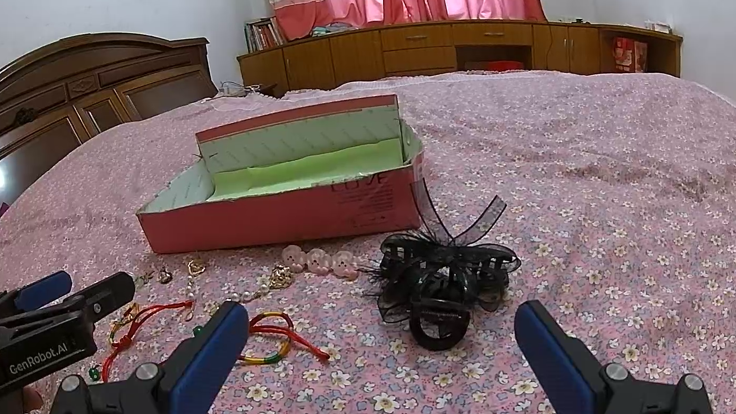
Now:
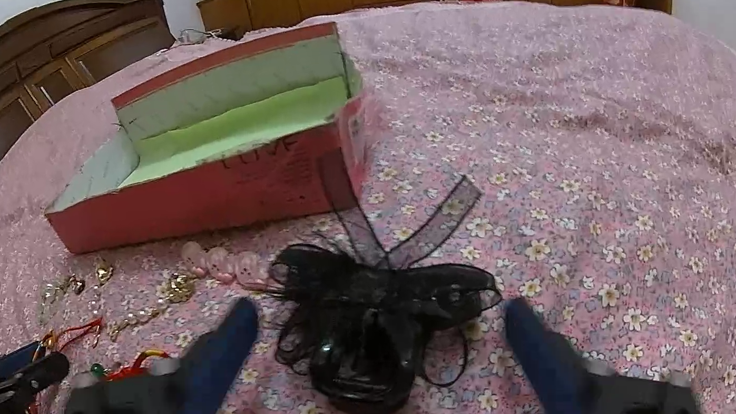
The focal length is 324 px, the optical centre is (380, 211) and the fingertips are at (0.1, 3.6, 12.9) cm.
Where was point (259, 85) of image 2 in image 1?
[330, 139]
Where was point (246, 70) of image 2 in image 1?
[320, 126]
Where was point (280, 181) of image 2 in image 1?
[369, 204]
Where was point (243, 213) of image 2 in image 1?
[334, 227]
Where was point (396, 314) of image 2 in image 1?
[461, 269]
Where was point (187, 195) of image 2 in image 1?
[286, 211]
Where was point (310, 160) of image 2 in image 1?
[392, 191]
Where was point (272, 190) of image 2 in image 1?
[361, 211]
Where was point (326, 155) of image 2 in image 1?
[404, 188]
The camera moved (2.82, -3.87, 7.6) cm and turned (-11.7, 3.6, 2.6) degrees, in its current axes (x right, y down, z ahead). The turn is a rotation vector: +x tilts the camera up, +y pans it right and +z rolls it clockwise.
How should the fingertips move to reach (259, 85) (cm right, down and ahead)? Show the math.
Match in image 1: (330, 139)
Lens distortion: too large to triangulate
Depth by eye ≈ 28.4 cm
Right of the camera ≈ -11.8 cm
Down from the camera ≈ -12.3 cm
Offset = (right, down, depth) - fingertips = (-11.8, -12.3, 28.4) - (0.1, 3.6, 12.9) = (-11.9, -15.9, 15.5) cm
Would the fingertips close on that exact spot? no
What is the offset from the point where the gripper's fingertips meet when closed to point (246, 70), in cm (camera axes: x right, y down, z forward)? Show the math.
Match in image 1: (320, 126)
Lens distortion: too large to triangulate
Depth by eye ≈ 27.2 cm
Right of the camera ≈ -12.9 cm
Down from the camera ≈ -13.6 cm
Offset = (right, down, depth) - fingertips = (-12.9, -13.6, 27.2) - (0.1, 3.6, 12.9) = (-13.0, -17.2, 14.3) cm
Would the fingertips close on that exact spot? no
